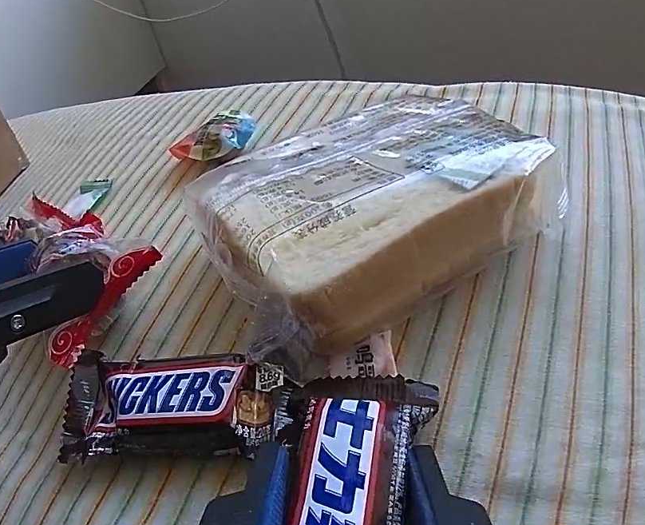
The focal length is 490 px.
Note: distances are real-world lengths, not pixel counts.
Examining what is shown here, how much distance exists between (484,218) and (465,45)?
493 millimetres

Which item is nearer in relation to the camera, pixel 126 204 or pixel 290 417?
pixel 290 417

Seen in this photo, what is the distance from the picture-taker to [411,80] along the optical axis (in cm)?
61.2

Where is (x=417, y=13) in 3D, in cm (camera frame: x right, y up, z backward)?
(11.1, 30.8, -54.3)

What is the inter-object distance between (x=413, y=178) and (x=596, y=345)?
7.7 cm

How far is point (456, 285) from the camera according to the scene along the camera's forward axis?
0.525ft

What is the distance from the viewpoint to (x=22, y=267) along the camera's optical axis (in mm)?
183

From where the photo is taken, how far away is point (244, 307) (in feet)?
0.582

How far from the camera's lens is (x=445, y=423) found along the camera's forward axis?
0.130m

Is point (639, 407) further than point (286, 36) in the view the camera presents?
No

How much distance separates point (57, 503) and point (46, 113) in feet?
1.193

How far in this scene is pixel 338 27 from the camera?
596 millimetres

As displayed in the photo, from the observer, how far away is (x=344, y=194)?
14.7 cm

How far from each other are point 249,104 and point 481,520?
261 mm

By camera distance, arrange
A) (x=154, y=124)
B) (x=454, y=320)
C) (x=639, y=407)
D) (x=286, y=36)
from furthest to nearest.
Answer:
(x=286, y=36)
(x=154, y=124)
(x=454, y=320)
(x=639, y=407)

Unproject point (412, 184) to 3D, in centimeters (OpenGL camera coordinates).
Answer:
(2.7, 2.4, -14.5)

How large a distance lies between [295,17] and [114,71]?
0.277 meters

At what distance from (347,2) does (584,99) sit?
42.8cm

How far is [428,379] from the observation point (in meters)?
0.141

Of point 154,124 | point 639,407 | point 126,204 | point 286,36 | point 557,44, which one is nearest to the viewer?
point 639,407

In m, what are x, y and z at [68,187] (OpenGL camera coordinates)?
(-0.155, 0.050, -0.272)

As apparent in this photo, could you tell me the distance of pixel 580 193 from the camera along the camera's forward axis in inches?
7.16

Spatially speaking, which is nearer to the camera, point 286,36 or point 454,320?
point 454,320
